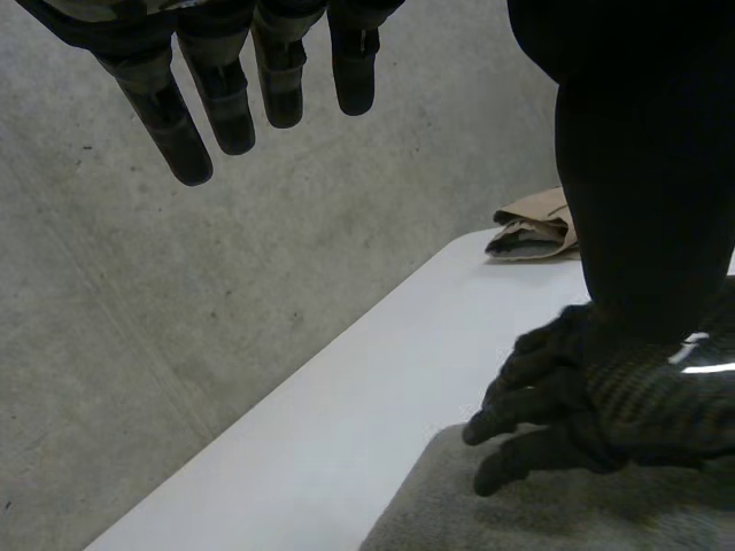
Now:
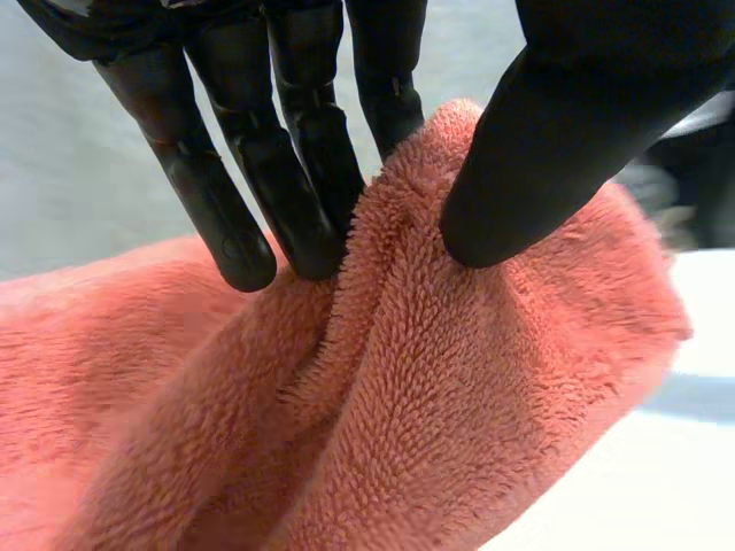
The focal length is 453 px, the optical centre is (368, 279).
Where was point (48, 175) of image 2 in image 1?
[44, 266]
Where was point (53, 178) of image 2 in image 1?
[50, 268]
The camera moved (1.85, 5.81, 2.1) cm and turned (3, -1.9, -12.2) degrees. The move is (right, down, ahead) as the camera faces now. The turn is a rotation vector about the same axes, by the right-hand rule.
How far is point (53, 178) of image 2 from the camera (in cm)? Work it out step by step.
Same point in image 1: (50, 268)
Lens distortion: small
Without the rotation = (50, 268) rotated by (-3, 1.9, 12.2) degrees = (80, 228)
Parallax in y = 228 - 178 = 50 px
Pixels from centre = 228 - 279 = -51 px
Depth = (focal length * move down - pixels from centre * move ahead) / parallax = (453 * 5.81 - (-51) * 2.1) / 50 = (2631.93 - (-107.1)) / 50 = 2739.03 / 50 = 54.8 cm
